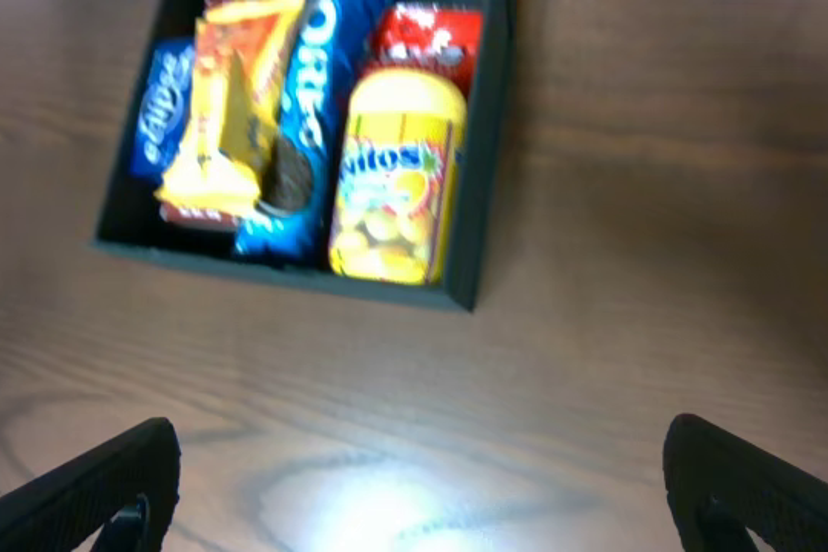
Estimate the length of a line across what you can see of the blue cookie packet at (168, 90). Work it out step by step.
True size ~ 7.9 cm
Edges: (147, 178), (182, 39)
Size in the image = sqrt((182 - 147)**2 + (178 - 39)**2) = 143 px
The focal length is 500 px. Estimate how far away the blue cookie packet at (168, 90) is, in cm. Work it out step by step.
Distance from the camera = focal length * true size / size in the image = 500 * 7.9 / 143 = 27.6 cm
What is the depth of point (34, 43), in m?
0.417
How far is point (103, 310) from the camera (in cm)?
34.8
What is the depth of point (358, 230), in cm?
21.6
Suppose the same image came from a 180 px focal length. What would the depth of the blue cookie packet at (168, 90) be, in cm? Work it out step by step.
Distance from the camera = focal length * true size / size in the image = 180 * 7.9 / 143 = 9.9 cm
